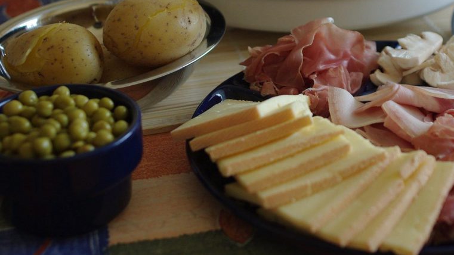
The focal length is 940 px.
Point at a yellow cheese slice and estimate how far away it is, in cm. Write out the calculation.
Location: (232, 115)
Endpoints: (170, 133), (308, 97)
Apparent size = √((308 - 170)² + (133 - 97)²) = 143 px
True size ≈ 7.5 cm
Depth = focal length · true size / apparent size = 940 · 7.5 / 143 = 49.3 cm
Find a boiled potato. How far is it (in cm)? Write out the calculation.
Location: (154, 28)
Endpoints: (103, 38), (204, 16)
Apparent size = √((204 - 103)² + (38 - 16)²) = 103 px
True size ≈ 6.0 cm
Depth = focal length · true size / apparent size = 940 · 6.0 / 103 = 54.8 cm
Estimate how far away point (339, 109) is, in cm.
52.7
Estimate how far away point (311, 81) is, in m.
0.564
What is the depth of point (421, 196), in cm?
45.1
